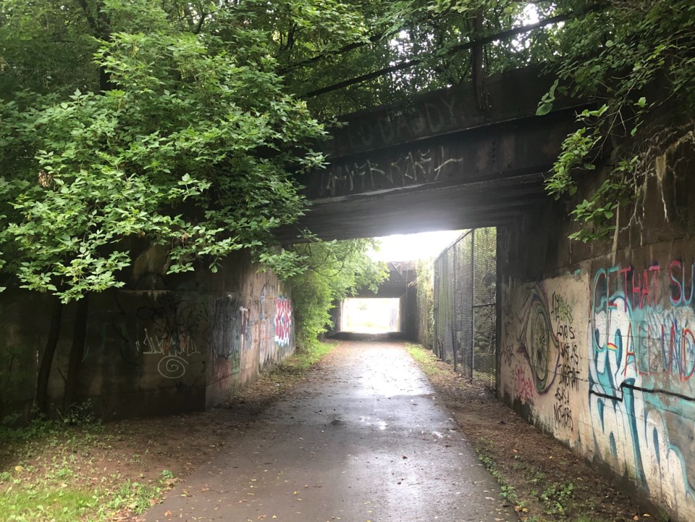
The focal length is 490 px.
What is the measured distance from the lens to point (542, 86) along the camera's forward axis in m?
6.33

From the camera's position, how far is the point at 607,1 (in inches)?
154

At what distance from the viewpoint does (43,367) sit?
7367mm

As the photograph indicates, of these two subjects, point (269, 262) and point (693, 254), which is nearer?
point (693, 254)

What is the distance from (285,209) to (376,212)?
2.64 m

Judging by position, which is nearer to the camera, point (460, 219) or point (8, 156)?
point (8, 156)

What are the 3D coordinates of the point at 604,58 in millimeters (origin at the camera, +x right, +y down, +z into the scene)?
(2560, -2018, 4840)

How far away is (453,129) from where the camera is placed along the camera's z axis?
269 inches

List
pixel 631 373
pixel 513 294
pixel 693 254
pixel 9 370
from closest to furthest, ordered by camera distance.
pixel 693 254 < pixel 631 373 < pixel 9 370 < pixel 513 294

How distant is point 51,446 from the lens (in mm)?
6246

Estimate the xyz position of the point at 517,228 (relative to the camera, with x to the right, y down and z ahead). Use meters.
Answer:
(3.27, -0.63, 9.31)

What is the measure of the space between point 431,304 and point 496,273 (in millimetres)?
12063

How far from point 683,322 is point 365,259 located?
61.6 ft

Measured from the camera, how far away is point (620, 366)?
5.18 m

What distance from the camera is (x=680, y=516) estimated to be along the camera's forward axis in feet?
13.2

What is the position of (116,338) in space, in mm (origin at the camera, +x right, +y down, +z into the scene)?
(-3839, 1280, 8055)

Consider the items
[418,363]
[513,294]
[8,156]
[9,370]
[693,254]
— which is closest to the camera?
[693,254]

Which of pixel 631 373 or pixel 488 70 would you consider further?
pixel 488 70

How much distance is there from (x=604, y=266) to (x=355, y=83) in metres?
5.39

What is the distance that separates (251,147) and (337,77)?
352 cm

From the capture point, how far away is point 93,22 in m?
6.89

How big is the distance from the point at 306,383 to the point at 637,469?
936cm

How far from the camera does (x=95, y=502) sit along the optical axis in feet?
15.4
